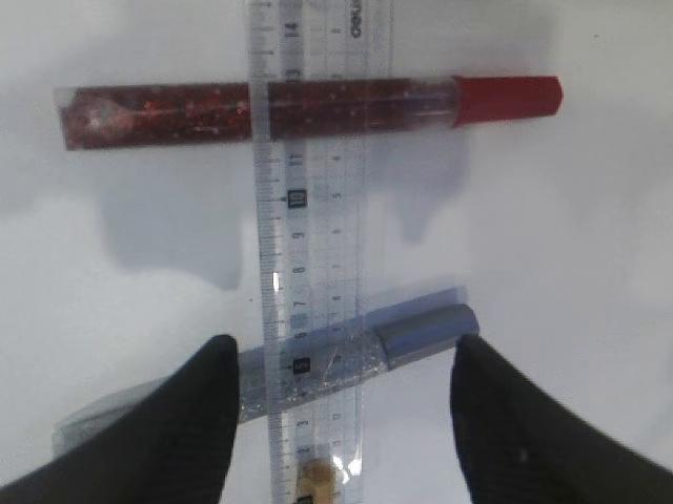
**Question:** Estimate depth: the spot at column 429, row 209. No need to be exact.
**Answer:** Approximately 6in.

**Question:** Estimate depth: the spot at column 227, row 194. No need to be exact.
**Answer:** Approximately 6in.

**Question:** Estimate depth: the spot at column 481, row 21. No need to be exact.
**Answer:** Approximately 6in.

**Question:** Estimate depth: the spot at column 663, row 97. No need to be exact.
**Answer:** Approximately 7in.

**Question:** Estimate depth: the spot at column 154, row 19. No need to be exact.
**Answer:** Approximately 5in.

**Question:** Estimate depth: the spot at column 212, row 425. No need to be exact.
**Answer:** Approximately 4in.

